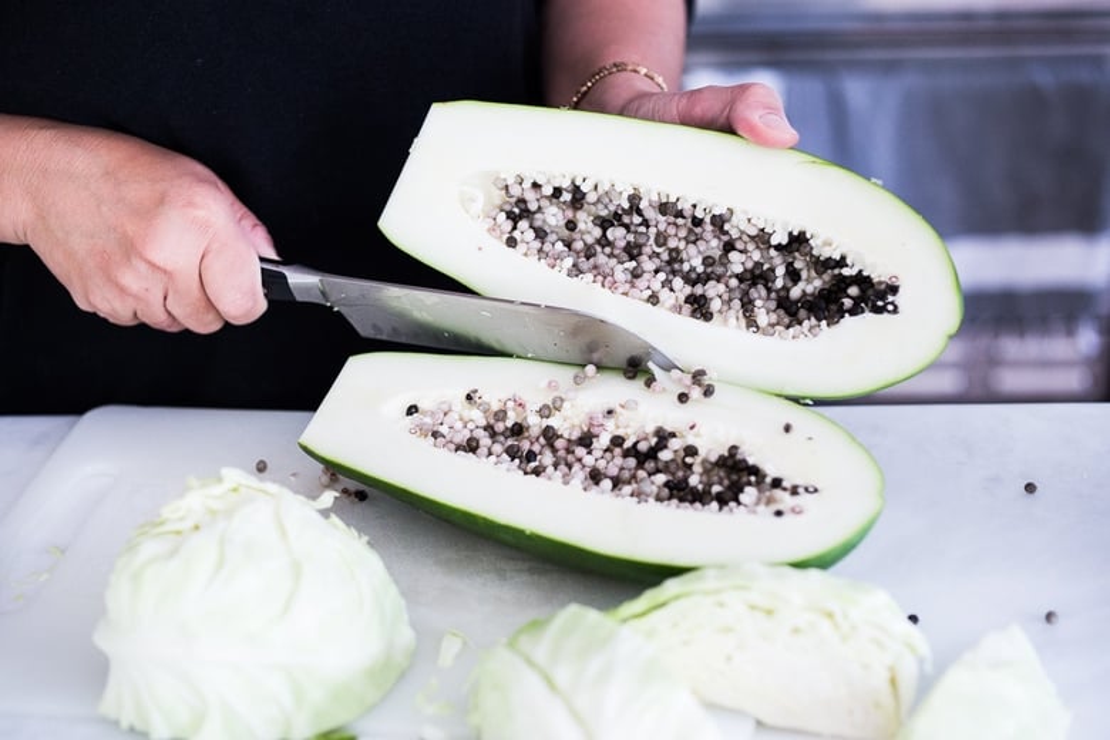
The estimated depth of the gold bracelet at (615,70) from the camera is 96.3cm.
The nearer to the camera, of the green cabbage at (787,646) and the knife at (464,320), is the green cabbage.
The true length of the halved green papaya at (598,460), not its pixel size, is 24.1cm.
